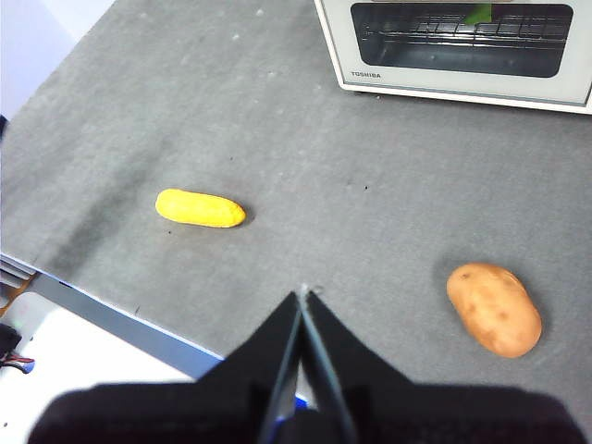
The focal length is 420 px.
From the image, the width of the brown potato is estimated at 6.1 cm.
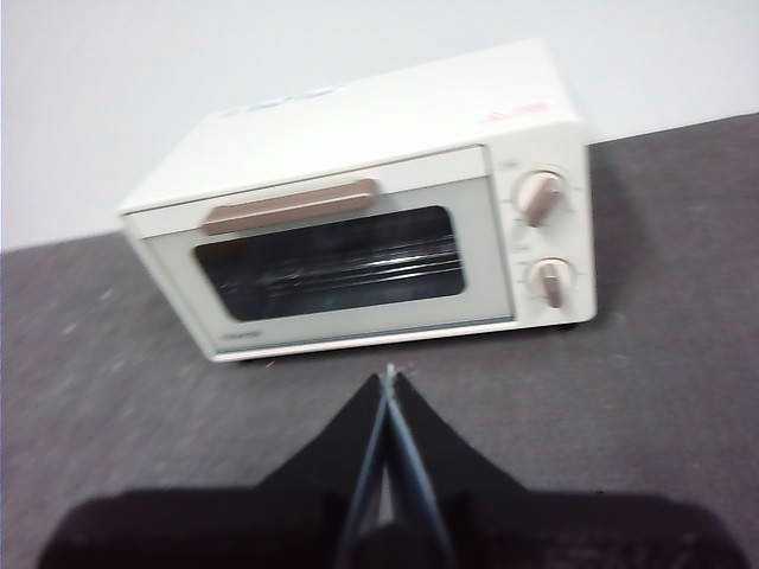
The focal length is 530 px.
From the image, the width of the oven is estimated at 25.2 cm.
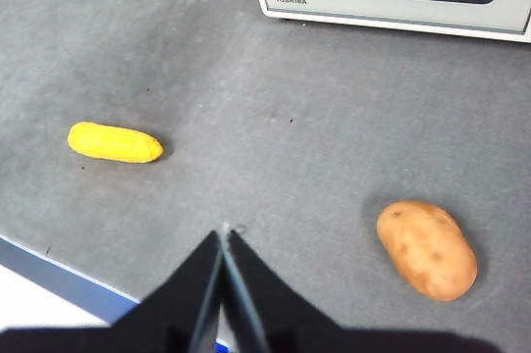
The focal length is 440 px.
From the image, the width of the yellow corn cob is estimated at 4.3 cm.
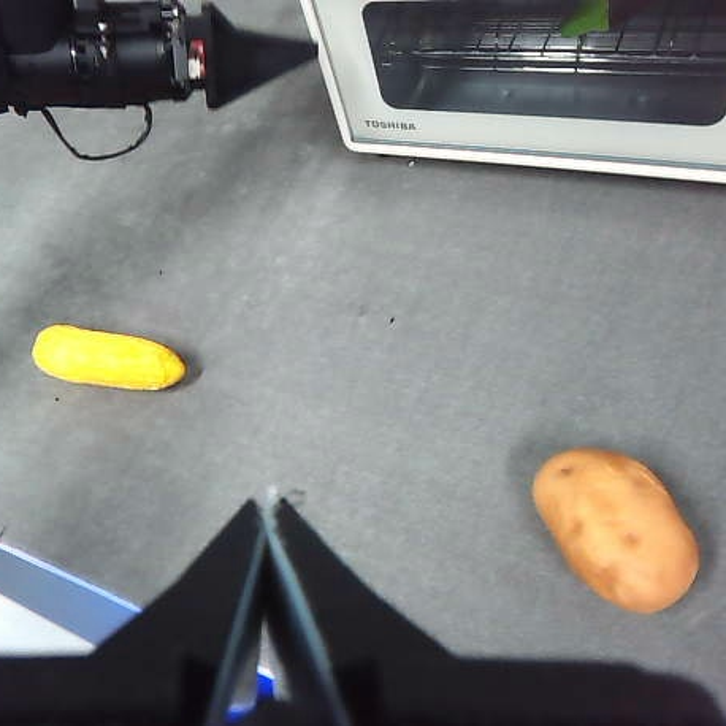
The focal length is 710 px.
From the image, the width of the potato is estimated at 6.1 cm.
